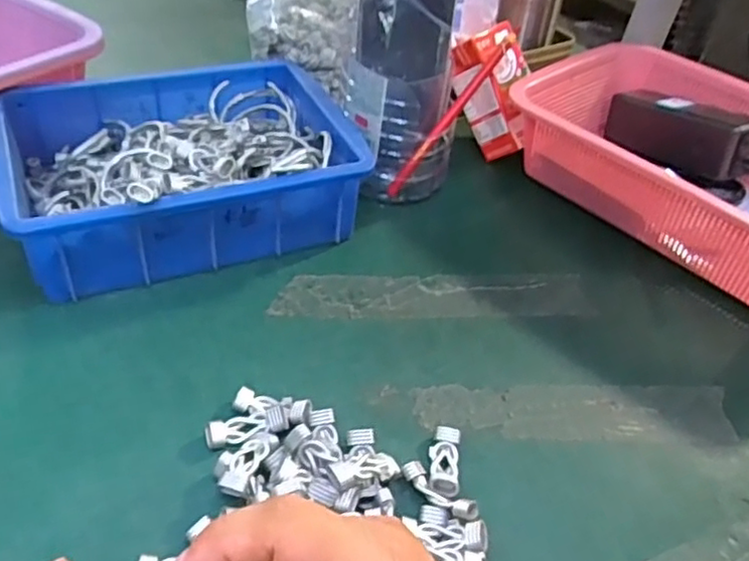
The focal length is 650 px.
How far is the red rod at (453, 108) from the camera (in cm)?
52.9
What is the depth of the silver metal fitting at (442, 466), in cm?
36.3
